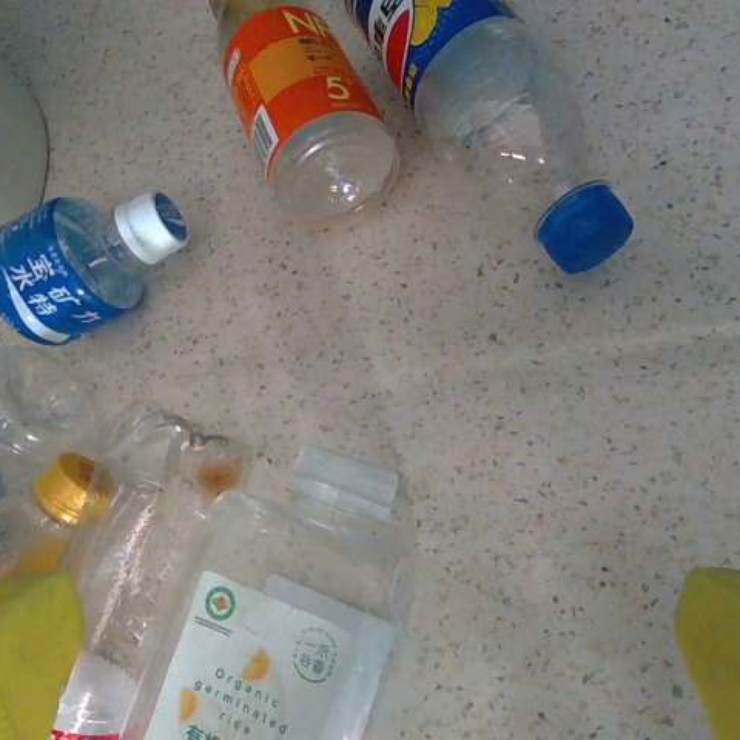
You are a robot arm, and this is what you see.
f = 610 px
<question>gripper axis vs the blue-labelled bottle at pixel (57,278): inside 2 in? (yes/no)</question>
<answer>No.</answer>
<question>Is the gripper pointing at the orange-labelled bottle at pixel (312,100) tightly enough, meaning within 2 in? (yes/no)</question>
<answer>No.</answer>
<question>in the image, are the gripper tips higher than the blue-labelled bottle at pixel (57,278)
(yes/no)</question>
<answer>No.</answer>
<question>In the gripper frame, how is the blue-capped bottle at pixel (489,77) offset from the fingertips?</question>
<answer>Right by 1.7 in, up by 2.9 in, forward by 7.2 in.</answer>
